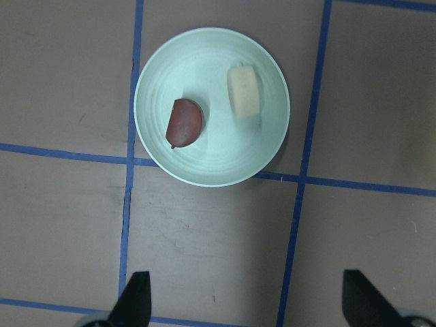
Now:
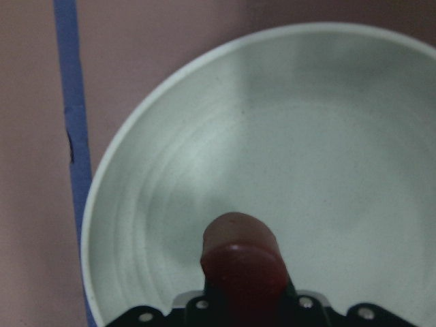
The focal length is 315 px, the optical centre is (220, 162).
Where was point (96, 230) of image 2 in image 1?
[140, 89]
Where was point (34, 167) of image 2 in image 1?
[118, 70]
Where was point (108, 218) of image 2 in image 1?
[144, 87]
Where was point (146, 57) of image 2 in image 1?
[164, 35]
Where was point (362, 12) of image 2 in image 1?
[238, 27]
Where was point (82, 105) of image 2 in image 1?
[139, 49]
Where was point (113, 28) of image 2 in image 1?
[154, 24]
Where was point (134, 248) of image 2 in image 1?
[151, 103]
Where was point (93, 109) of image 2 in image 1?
[143, 51]
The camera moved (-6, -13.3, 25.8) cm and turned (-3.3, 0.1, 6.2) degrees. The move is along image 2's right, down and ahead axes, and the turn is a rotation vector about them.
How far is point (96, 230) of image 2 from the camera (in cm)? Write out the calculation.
In image 1: (140, 89)
Lens distortion: small
With the camera's turn undone = (140, 89) rotated by (3.3, -0.1, -6.2) degrees = (130, 79)
Shift in y = 79 − 230 = -151 px
Pixels from centre = 79 − 162 = -83 px
Depth = (focal length × move down − pixels from centre × move ahead) ÷ shift = (315 × (-13.3) − (-83) × 25.8) ÷ (-151) = (-4189.5 − (-2141.4)) ÷ (-151) = -2048.1 ÷ (-151) = 13.6 cm
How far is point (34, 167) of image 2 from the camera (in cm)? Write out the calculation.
In image 1: (118, 70)
Lens distortion: small
With the camera's turn undone = (118, 70) rotated by (3.3, -0.1, -6.2) degrees = (105, 62)
Shift in y = 62 − 167 = -105 px
Pixels from centre = 62 − 162 = -100 px
Depth = (focal length × move down − pixels from centre × move ahead) ÷ shift = (315 × (-13.3) − (-100) × 25.8) ÷ (-105) = (-4189.5 − (-2580)) ÷ (-105) = -1609.5 ÷ (-105) = 15.3 cm
